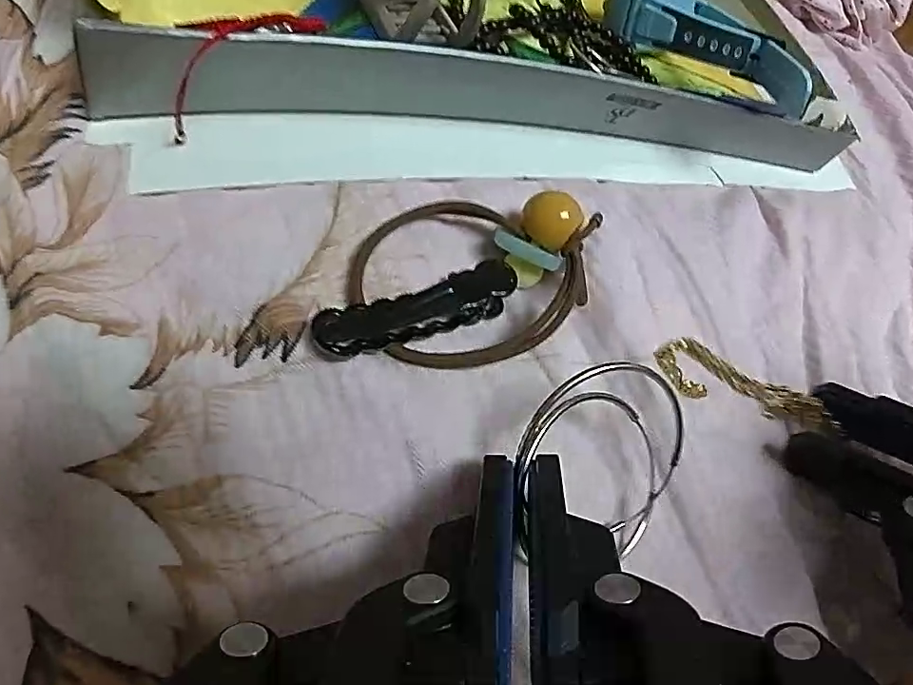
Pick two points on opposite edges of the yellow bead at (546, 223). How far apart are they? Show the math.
Physical size ≈ 1.7 cm
Edge pixels: (532, 240), (570, 196)
Size in pixels = √((570 - 532)² + (240 - 196)²) = 58 px
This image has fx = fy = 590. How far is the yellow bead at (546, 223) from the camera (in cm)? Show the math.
Depth = focal length · physical size / size in pixels = 590 · 1.7 / 58 = 17.3 cm
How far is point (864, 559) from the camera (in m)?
0.170
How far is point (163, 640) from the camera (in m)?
0.086
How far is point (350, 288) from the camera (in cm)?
14.3
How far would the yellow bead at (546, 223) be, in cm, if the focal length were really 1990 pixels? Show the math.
Depth = focal length · physical size / size in pixels = 1990 · 1.7 / 58 = 58.3 cm
